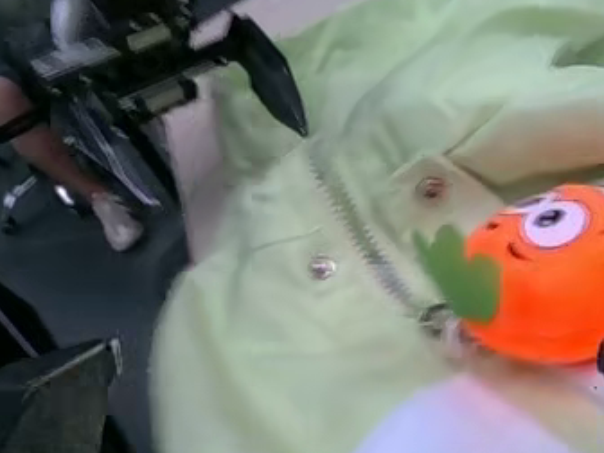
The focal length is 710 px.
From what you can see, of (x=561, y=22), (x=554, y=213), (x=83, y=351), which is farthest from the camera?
(x=561, y=22)

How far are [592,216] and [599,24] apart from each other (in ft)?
0.513

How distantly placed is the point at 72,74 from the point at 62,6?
33mm

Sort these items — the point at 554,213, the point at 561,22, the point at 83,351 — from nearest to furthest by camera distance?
the point at 83,351
the point at 554,213
the point at 561,22

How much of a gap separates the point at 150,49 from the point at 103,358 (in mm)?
277

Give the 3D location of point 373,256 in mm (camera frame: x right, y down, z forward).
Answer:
(28, 12, 285)

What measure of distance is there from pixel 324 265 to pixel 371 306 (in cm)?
3.3

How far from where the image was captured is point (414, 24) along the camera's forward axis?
0.436 meters

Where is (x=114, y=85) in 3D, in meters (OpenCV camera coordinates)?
(-0.093, -0.069, 0.358)

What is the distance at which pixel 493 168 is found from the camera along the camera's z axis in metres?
0.275

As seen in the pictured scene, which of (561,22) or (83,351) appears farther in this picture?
(561,22)

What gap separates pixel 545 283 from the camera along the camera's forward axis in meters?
0.193

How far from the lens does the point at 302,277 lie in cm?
29.4

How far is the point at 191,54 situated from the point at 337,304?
0.531 feet

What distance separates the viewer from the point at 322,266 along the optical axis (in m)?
0.293

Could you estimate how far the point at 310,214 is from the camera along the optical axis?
319 mm

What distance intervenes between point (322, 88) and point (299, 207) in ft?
0.427

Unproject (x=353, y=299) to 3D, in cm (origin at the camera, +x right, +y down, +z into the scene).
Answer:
(2.0, 2.9, 27.5)

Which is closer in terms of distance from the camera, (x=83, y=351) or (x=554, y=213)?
(x=83, y=351)

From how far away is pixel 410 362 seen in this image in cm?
24.2

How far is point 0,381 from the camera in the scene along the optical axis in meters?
0.079

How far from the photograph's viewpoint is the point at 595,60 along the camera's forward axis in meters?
0.323
